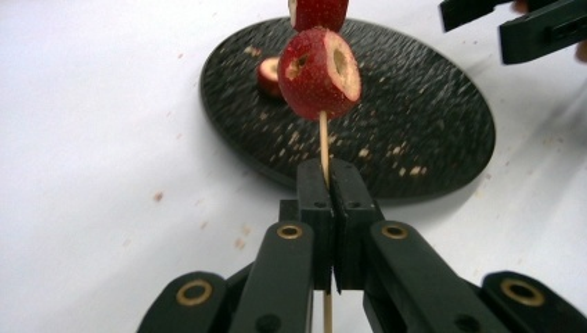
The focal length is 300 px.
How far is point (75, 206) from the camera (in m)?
0.16
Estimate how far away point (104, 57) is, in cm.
24.5
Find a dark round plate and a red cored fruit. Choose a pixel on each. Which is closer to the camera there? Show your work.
Dark round plate: pixel (414, 135), depth ≈ 20.7 cm
Red cored fruit: pixel (316, 68), depth ≈ 8.4 cm
Compare the depths: 8.4 < 20.7
Answer: red cored fruit
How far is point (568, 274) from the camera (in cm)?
16.4
